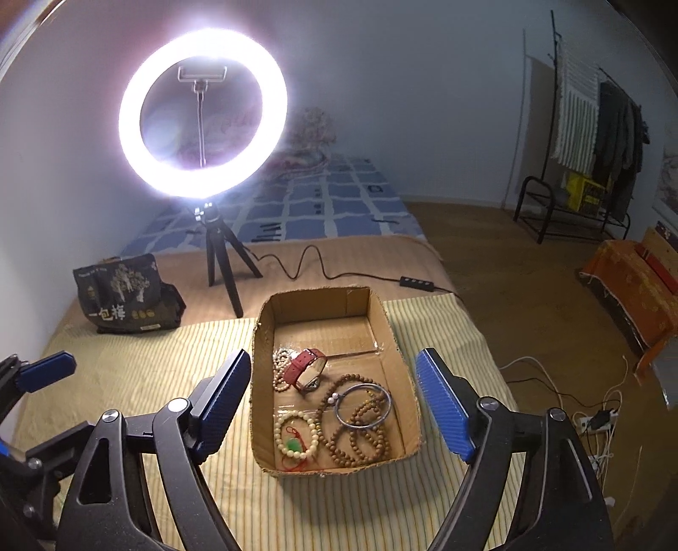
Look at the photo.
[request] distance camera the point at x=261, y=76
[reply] I'd estimate 10.2 in.
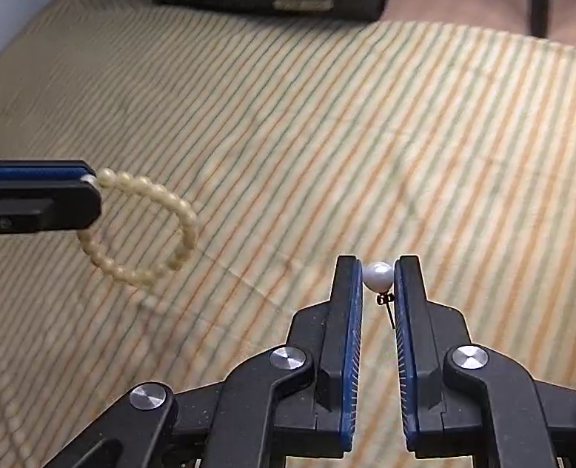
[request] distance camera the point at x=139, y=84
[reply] I'd estimate 13.2 in.
